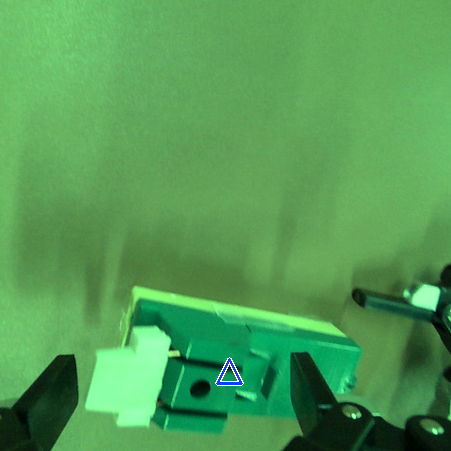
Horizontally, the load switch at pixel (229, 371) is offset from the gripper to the right.
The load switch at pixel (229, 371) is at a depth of 14.9 centimeters.
